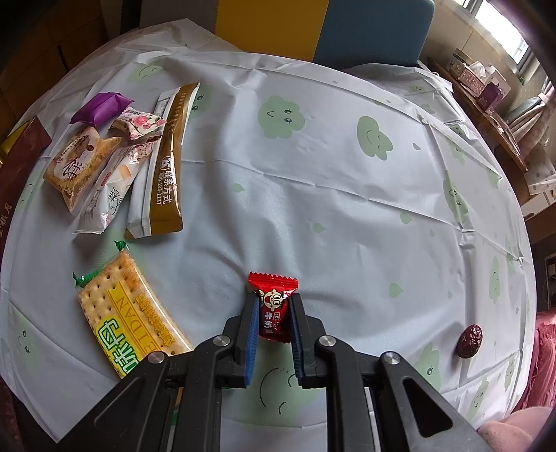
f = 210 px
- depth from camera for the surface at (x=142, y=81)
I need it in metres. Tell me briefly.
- The range from the camera to the surface at (x=142, y=81) is 0.175 metres.
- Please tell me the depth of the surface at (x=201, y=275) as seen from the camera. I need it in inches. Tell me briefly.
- The distance from the camera to the surface at (x=201, y=275) is 4.8 inches.
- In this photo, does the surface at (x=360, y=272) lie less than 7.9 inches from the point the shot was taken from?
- Yep.
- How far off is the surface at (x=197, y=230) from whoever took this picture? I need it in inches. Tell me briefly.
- The estimated depth of the surface at (x=197, y=230) from the camera is 5.1 inches.
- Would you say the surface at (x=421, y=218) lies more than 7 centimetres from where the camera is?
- Yep.
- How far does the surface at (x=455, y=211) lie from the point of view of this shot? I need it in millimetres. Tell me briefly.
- In this image, the depth of the surface at (x=455, y=211) is roughly 171 millimetres.
